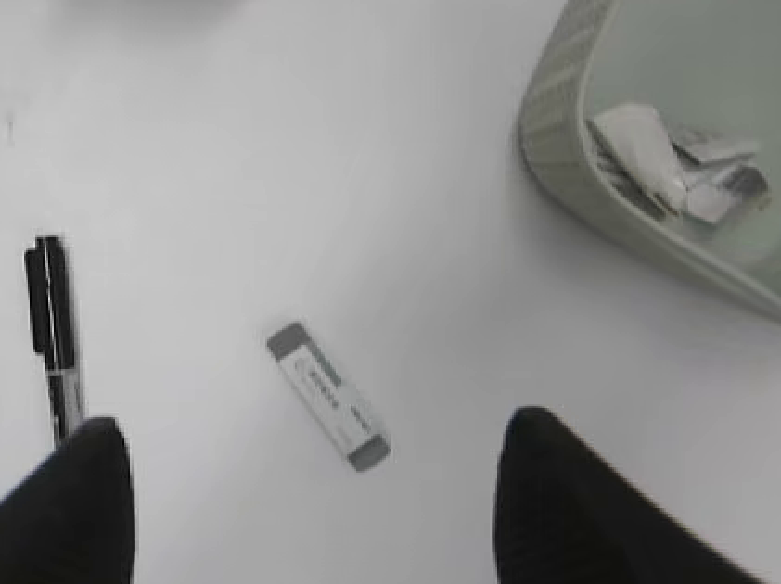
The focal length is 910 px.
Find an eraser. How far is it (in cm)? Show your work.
Location: (332, 399)
Edge pixels: (283, 331), (379, 463)
Apparent span = √((379 - 283)² + (463 - 331)²) = 163 px
Actual span ≈ 6.3 cm
Depth = focal length · actual span / apparent span = 910 · 6.3 / 163 = 35.2 cm
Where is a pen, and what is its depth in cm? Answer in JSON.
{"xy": [52, 325], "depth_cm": 31.9}
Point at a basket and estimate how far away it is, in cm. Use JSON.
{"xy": [741, 10], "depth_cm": 34.4}
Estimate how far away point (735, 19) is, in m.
0.344
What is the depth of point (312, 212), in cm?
33.5
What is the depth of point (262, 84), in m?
0.328
